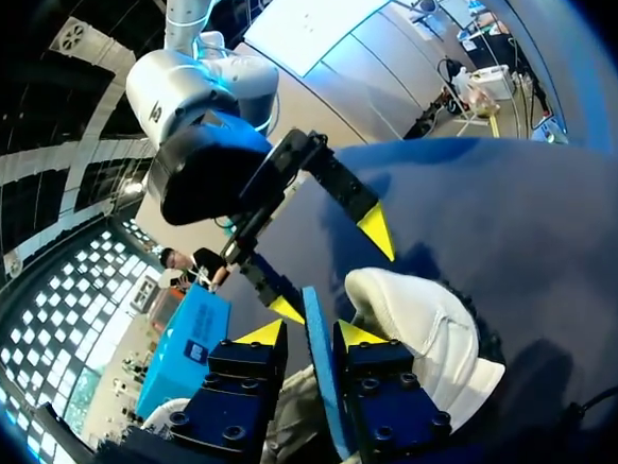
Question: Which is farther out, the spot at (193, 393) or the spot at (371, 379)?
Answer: the spot at (193, 393)

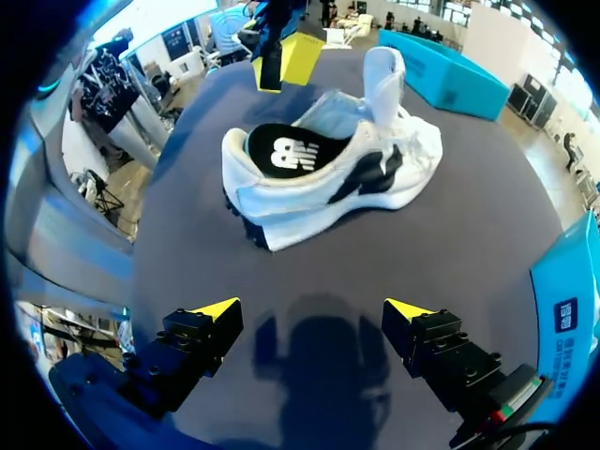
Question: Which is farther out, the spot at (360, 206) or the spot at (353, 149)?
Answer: the spot at (360, 206)

